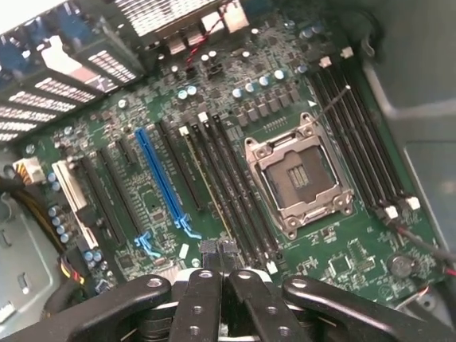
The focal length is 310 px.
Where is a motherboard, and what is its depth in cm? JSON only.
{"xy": [251, 147], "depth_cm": 29.0}
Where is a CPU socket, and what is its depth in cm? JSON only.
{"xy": [295, 168], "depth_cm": 28.9}
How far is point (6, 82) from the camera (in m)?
0.189
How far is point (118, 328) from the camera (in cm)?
8.7
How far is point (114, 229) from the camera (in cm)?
29.2
